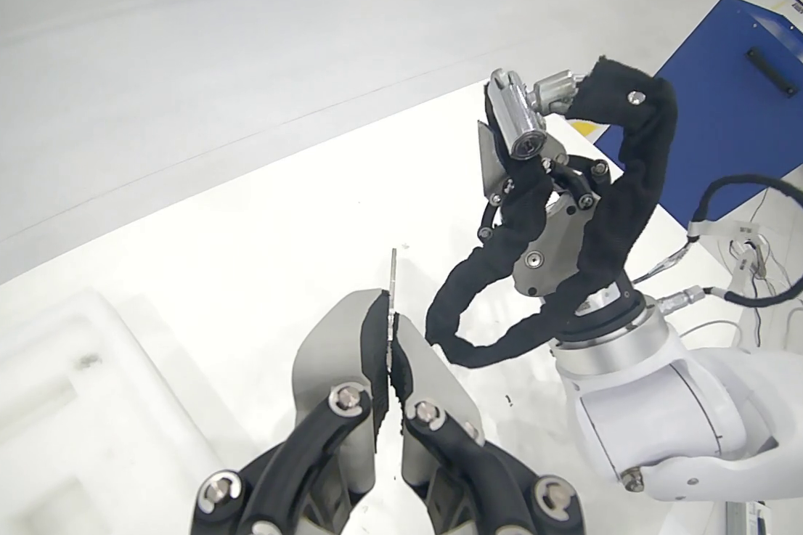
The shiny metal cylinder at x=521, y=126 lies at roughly 166 mm from the camera.
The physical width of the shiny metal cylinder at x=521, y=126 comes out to 17 mm.
